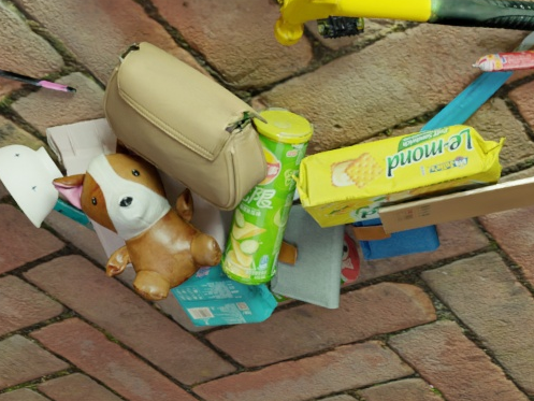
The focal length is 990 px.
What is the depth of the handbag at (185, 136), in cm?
110.7
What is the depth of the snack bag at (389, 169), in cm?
114.7
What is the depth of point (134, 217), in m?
1.12
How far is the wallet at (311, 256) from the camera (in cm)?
128.9
